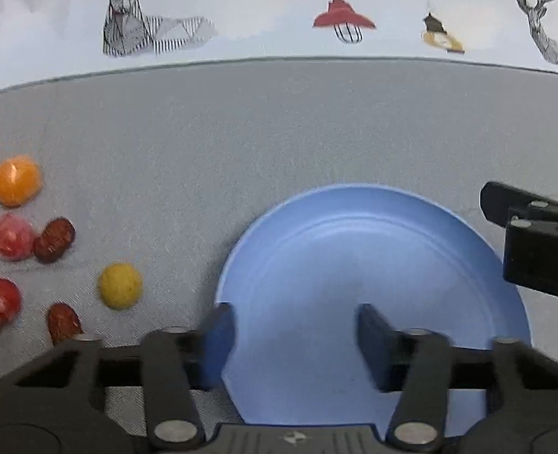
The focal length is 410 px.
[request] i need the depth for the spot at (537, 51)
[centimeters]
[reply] 50.5 centimeters.
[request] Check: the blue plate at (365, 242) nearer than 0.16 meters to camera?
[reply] No.
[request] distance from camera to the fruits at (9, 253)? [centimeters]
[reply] 22.2 centimeters.
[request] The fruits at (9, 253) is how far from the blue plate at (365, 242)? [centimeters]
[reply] 23.9 centimeters.
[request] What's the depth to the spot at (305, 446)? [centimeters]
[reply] 5.9 centimeters.
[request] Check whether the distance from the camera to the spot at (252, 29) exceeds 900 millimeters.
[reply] No.
